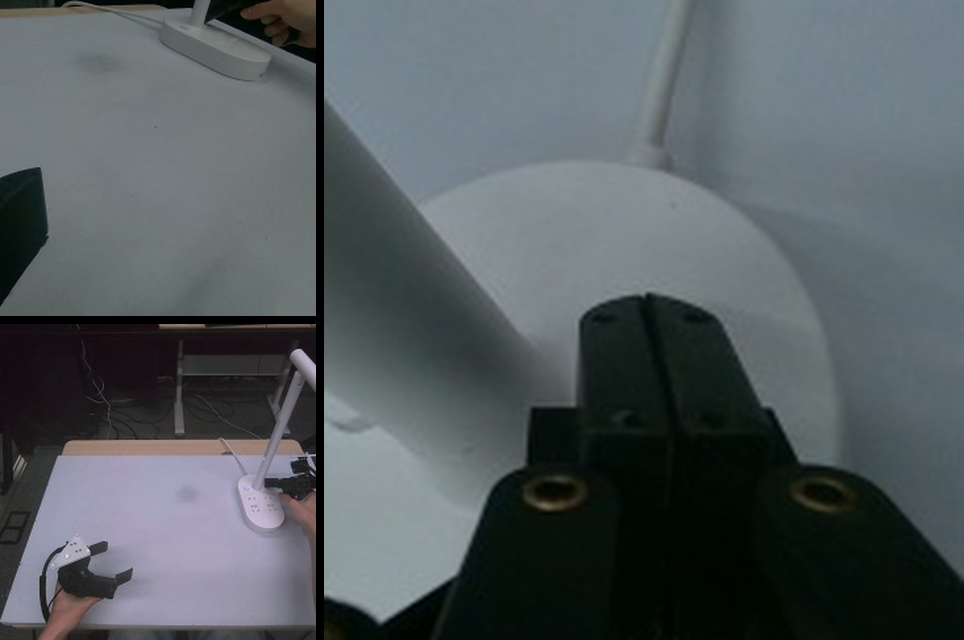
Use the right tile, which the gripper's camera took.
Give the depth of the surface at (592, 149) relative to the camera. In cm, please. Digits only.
17.8
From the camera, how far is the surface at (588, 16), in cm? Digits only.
19.7
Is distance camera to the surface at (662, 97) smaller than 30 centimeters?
yes
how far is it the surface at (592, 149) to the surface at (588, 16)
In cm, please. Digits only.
4.2
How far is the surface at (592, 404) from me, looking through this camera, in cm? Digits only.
7.9
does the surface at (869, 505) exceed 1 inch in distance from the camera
yes
